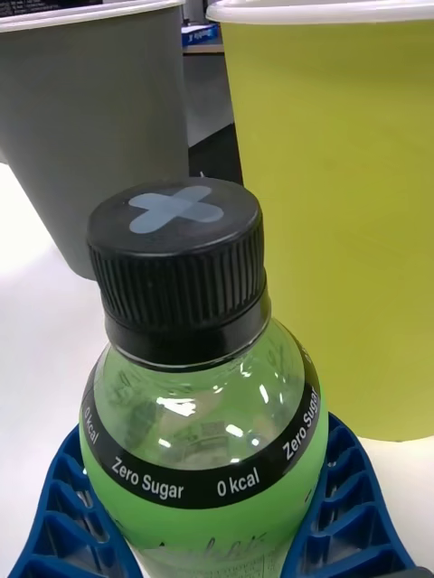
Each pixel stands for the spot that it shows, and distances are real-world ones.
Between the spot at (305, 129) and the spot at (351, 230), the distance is 4 cm.
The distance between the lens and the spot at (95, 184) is 30 cm.
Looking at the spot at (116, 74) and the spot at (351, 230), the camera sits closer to the spot at (351, 230).
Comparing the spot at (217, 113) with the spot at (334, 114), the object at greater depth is the spot at (217, 113).
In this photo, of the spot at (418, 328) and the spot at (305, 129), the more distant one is the spot at (418, 328).
